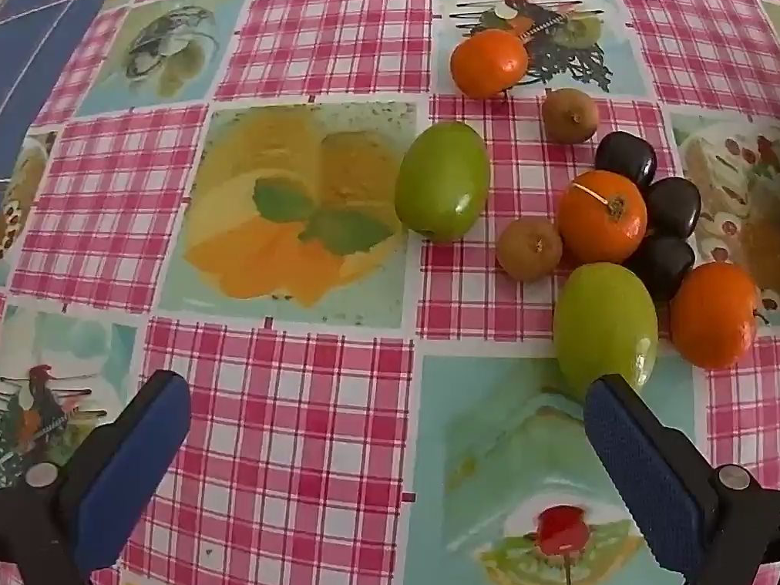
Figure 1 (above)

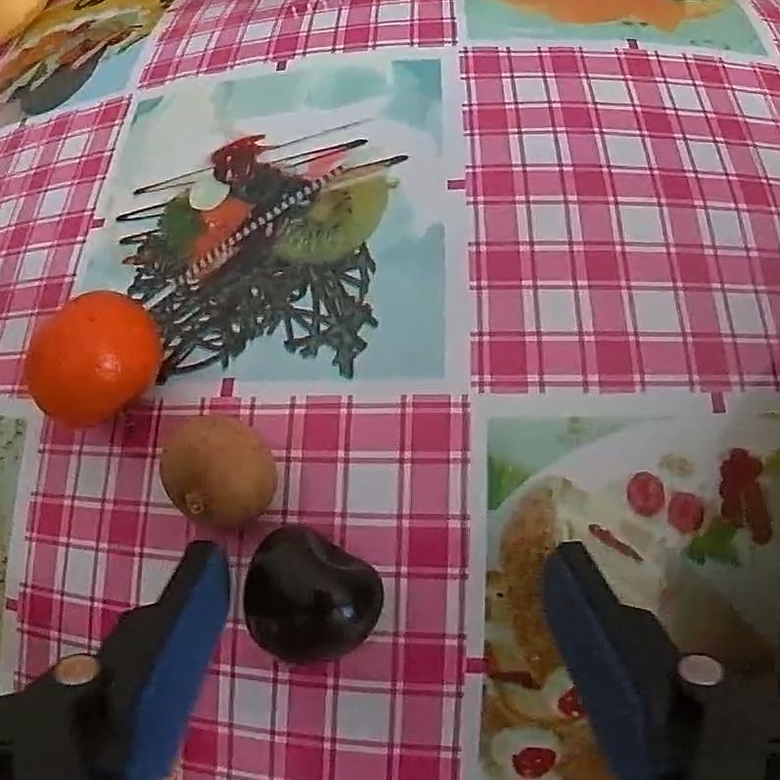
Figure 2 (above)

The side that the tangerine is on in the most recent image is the left.
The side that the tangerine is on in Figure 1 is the right.
